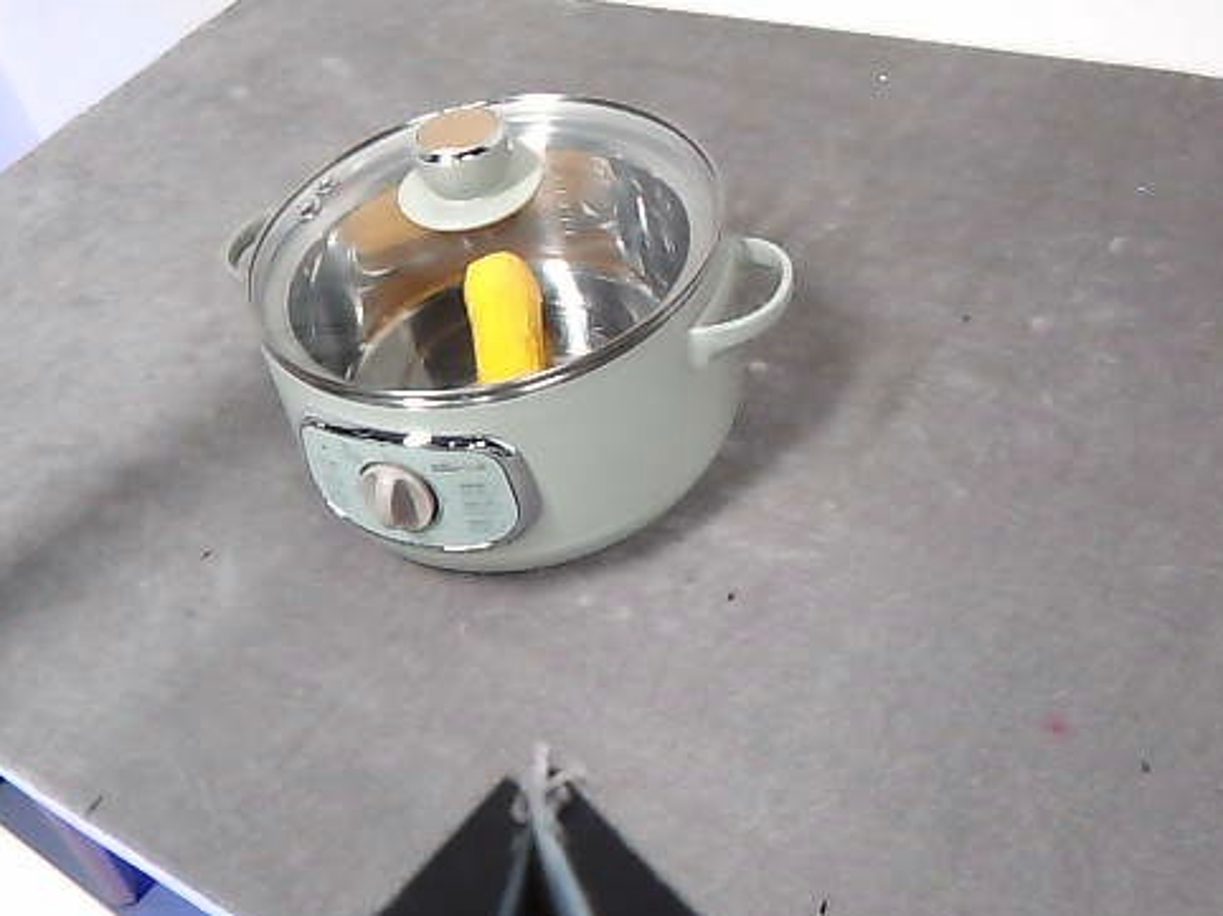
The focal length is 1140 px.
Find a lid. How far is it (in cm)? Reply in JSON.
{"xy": [554, 222], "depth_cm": 61.9}
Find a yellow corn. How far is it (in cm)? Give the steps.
Location: (506, 313)
Opposite edges: (470, 322), (541, 311)
Size in the image = √((541 - 470)² + (322 - 311)²) = 72 px
True size ≈ 3.8 cm
Depth = focal length · true size / size in the image = 1140 · 3.8 / 72 = 60.2 cm
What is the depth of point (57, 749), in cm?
57.7
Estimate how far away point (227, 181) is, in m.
0.892
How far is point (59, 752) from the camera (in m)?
0.576
